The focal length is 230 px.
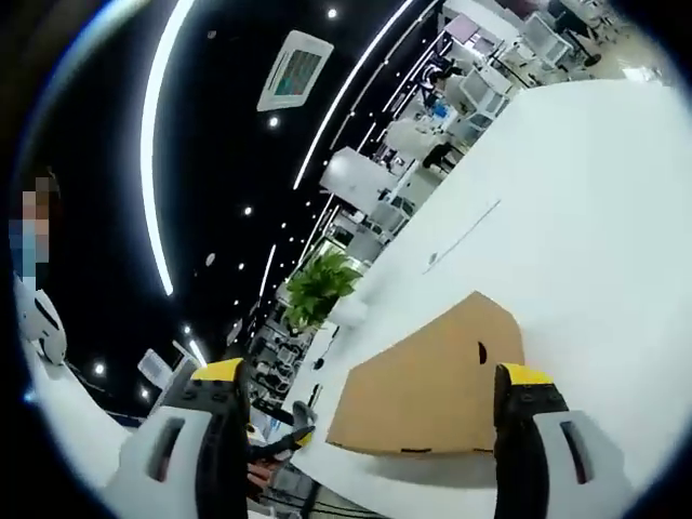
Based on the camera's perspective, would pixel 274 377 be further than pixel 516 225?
Yes

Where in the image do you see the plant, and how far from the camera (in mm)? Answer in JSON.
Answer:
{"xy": [319, 287], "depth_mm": 863}

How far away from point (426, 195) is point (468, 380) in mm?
3343

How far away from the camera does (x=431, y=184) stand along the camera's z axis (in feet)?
10.131

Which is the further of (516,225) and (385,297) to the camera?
(385,297)

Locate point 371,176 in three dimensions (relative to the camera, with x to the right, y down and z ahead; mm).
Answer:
(181, -2320, 5741)

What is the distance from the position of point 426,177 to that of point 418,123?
37.64 inches

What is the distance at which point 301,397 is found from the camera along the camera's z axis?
1.026 m

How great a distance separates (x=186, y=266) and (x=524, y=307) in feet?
11.748

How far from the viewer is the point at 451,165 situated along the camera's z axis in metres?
2.526

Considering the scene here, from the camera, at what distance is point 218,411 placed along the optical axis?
0.192 feet

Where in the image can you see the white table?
(573,205)

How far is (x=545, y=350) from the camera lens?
170mm

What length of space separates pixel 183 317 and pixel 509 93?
6.063 metres

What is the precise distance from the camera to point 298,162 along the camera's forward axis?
3.890 m

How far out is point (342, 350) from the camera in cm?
89.5

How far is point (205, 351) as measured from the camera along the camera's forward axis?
3.696 metres

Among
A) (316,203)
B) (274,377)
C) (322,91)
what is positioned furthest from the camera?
(316,203)

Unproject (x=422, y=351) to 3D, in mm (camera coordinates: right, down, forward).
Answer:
(64, 97, 234)
